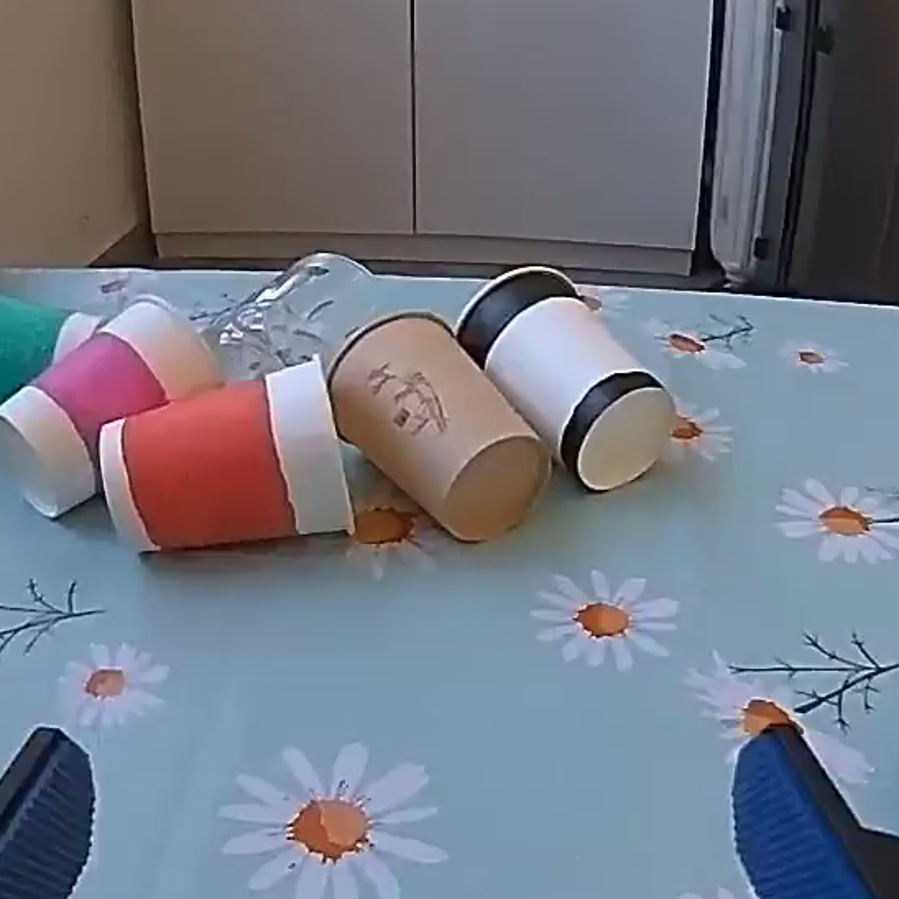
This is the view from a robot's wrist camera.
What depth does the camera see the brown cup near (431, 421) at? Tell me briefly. The distance from the camera to the brown cup near (431, 421) is 39.2 cm.
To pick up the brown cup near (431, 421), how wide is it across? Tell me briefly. The brown cup near (431, 421) has a width of 5.6 cm.
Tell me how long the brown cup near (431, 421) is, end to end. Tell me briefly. In real life, the brown cup near (431, 421) is about 10.4 cm long.
